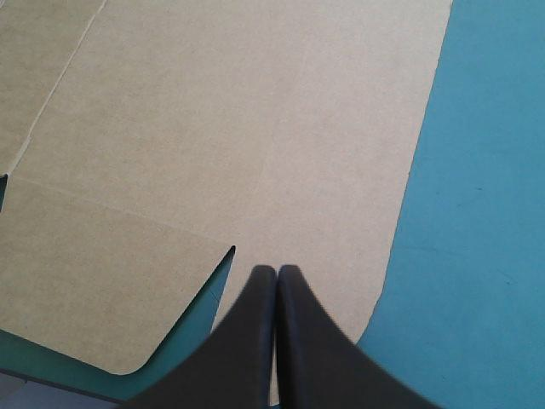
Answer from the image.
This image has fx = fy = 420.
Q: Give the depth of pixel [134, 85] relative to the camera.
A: 341 millimetres
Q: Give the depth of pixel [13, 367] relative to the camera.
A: 278 millimetres
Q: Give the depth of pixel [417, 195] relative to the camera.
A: 296 millimetres
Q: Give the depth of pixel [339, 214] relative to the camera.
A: 295 millimetres
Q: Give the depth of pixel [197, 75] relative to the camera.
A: 340 millimetres
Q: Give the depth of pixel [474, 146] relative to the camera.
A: 305 millimetres
